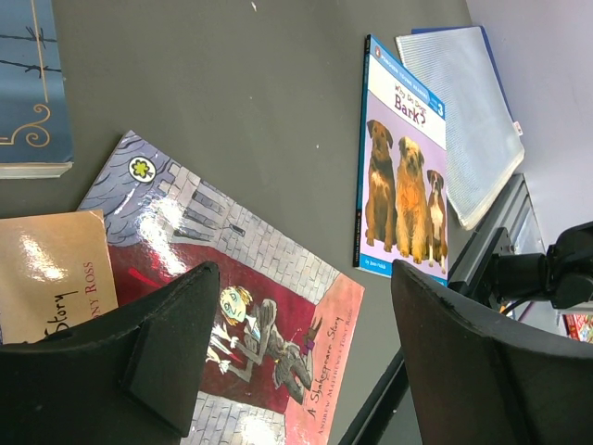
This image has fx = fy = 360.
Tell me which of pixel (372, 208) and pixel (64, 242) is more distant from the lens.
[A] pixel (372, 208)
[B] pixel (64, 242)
A

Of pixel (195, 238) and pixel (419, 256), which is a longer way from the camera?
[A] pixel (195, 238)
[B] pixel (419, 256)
B

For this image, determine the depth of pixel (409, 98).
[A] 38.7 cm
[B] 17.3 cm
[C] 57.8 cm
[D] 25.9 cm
A

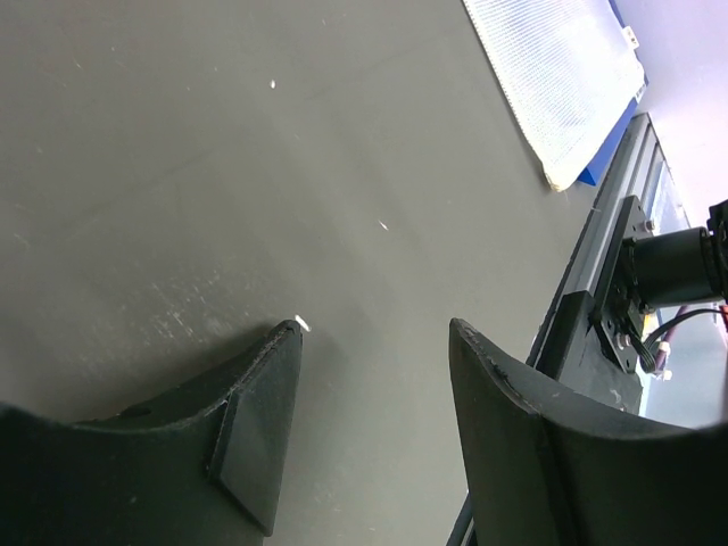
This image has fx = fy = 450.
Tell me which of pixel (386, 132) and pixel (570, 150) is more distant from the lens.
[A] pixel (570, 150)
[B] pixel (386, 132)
A

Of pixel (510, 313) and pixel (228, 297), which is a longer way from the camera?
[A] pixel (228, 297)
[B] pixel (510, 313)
B

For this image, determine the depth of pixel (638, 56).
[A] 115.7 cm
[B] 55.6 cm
B

